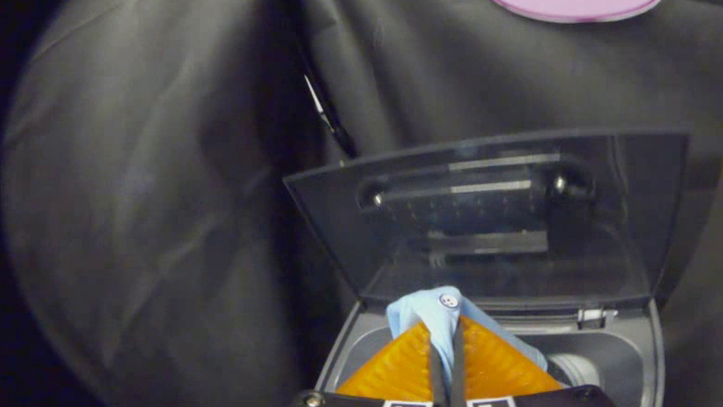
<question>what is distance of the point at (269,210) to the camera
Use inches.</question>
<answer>around 14.3 inches</answer>
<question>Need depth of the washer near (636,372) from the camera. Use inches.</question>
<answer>around 5.2 inches</answer>
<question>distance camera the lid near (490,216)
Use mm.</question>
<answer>around 219 millimeters</answer>
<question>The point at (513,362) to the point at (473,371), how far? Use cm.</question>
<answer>around 1.5 centimeters</answer>
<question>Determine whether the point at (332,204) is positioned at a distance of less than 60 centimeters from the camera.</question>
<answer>yes</answer>
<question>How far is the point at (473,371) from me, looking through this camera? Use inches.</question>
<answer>around 3.3 inches</answer>
